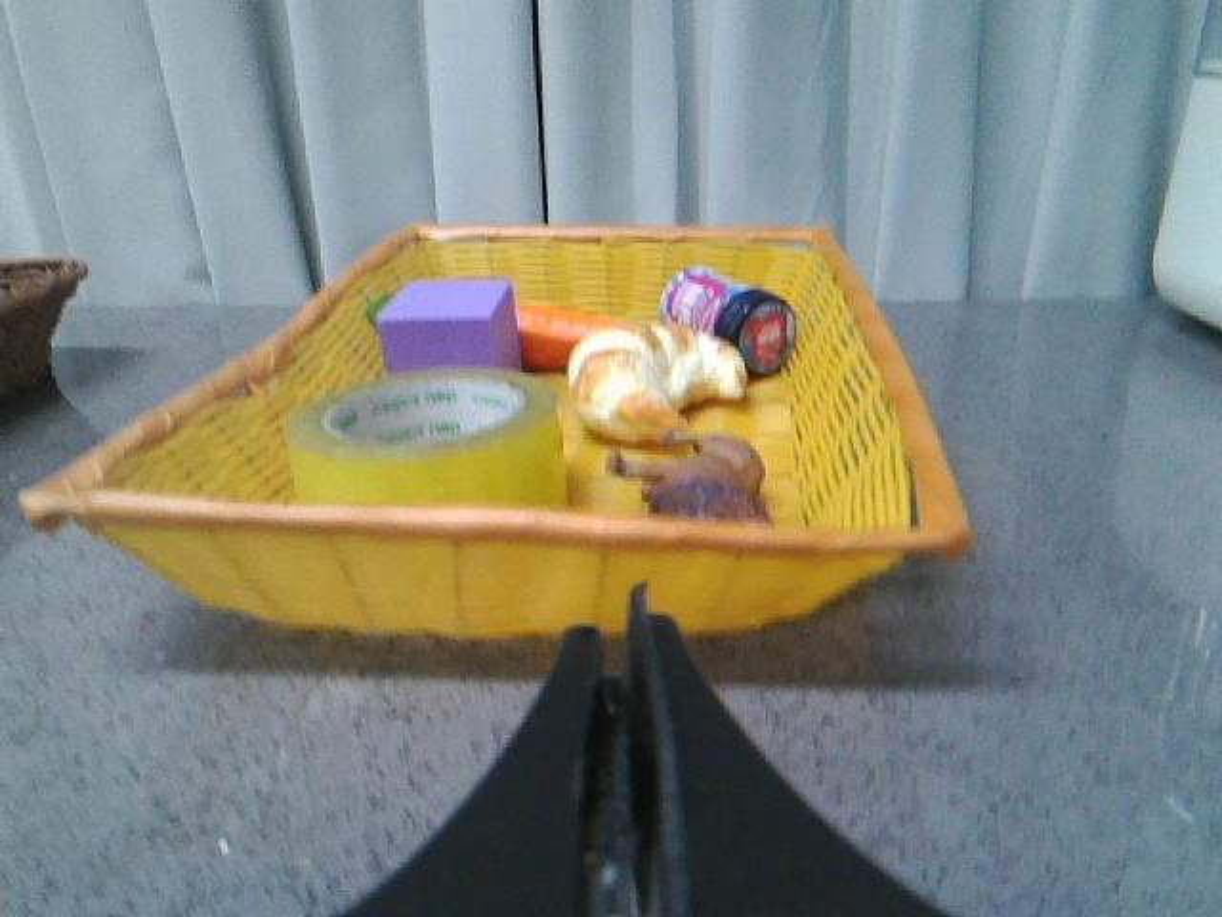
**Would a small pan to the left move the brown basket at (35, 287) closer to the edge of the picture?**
no

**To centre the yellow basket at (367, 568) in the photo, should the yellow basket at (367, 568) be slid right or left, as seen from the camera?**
right

